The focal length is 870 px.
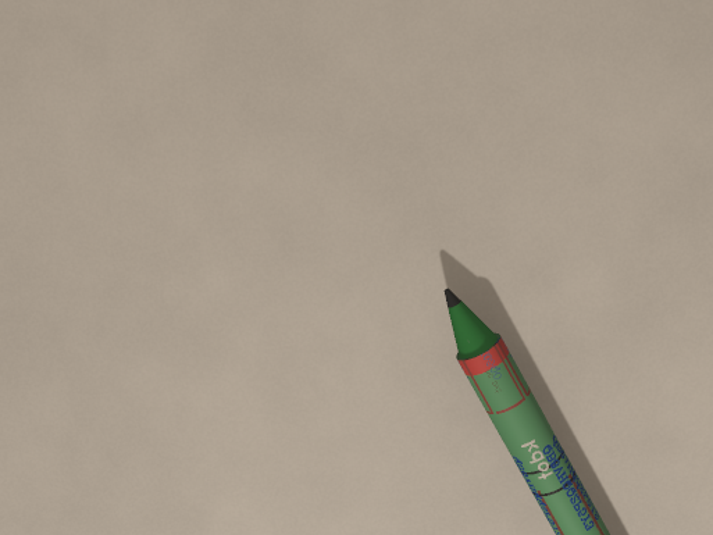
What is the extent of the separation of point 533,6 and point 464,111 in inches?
1.13

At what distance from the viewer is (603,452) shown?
8.92 inches

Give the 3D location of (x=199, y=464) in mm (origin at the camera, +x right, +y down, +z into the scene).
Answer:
(-41, 51, 227)

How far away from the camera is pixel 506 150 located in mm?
210

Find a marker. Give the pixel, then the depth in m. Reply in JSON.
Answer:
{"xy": [537, 450], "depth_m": 0.213}

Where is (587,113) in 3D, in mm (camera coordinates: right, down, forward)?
(55, -37, 208)

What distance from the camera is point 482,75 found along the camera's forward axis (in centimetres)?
20.6

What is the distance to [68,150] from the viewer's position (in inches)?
8.25

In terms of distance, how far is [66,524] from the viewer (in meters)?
0.23

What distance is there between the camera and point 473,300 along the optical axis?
0.22 m

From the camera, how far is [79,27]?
20.3 cm

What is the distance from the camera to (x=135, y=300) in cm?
21.8
